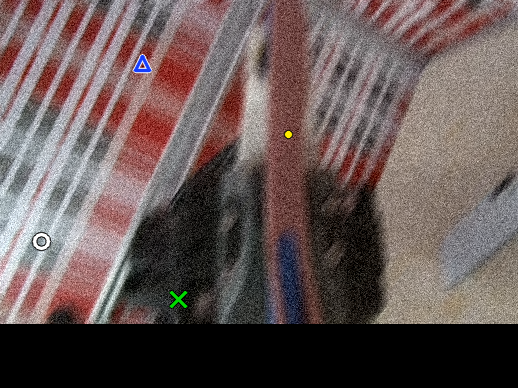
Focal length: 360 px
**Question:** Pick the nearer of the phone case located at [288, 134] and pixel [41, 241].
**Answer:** phone case located at [288, 134]

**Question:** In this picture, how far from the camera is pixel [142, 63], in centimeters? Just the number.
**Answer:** 78.4

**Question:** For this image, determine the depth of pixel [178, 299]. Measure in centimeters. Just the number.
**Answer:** 17.5

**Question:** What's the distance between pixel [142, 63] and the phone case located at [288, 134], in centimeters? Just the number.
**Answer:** 74.4

